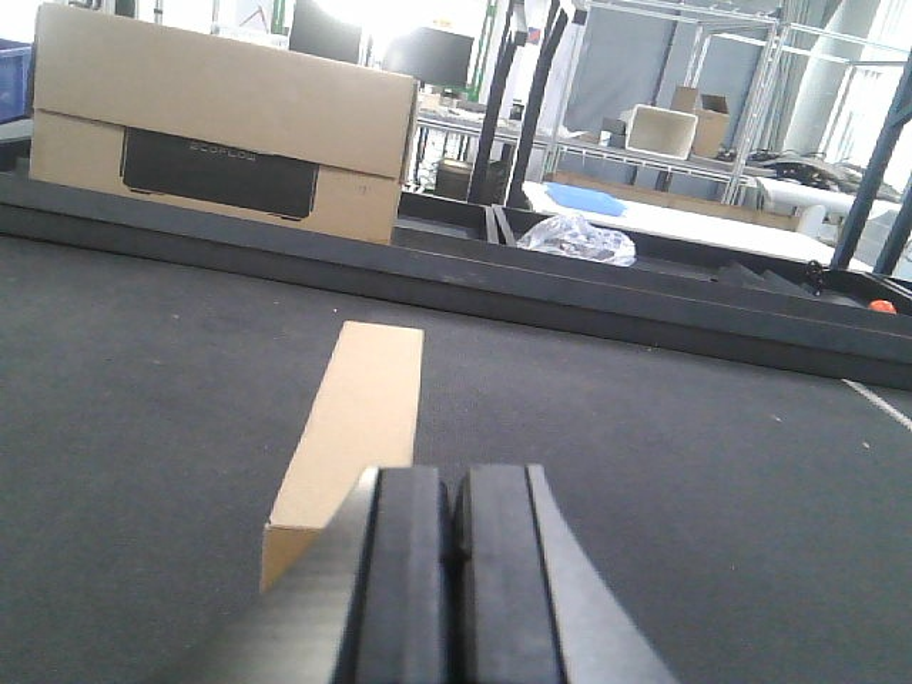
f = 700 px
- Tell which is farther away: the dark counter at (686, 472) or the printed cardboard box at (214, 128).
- The printed cardboard box is the more distant one.
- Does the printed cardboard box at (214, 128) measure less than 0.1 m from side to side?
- no
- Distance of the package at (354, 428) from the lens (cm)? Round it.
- Maybe 34 cm.
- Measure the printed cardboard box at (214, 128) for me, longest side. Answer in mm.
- Roughly 463 mm.
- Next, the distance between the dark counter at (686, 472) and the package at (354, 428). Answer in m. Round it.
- It's about 0.44 m.
